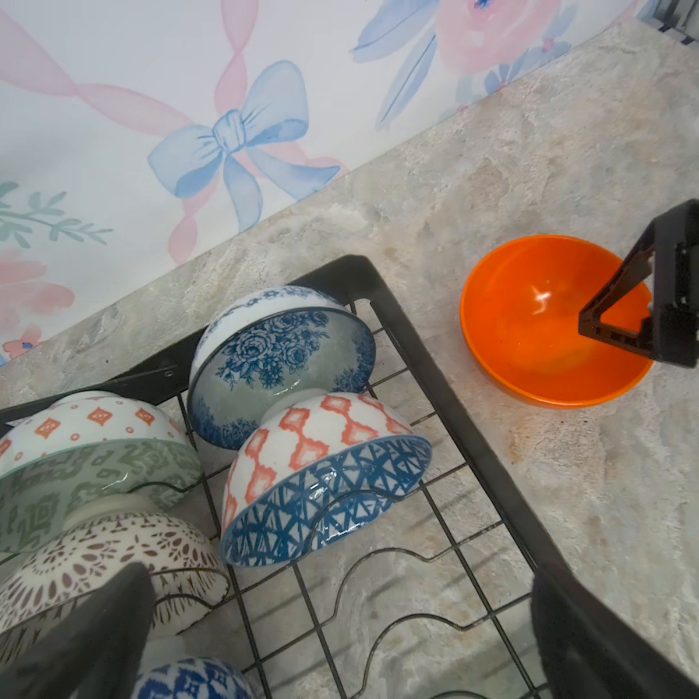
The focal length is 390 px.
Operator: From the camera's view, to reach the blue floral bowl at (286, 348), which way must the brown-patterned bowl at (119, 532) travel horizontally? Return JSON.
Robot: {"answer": "right"}
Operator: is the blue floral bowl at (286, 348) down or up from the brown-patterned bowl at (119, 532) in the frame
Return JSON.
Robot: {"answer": "up"}
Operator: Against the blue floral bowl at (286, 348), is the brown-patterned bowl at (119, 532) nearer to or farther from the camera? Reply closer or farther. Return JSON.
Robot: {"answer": "closer"}
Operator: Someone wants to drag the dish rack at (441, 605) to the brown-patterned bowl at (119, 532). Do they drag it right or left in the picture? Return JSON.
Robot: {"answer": "left"}
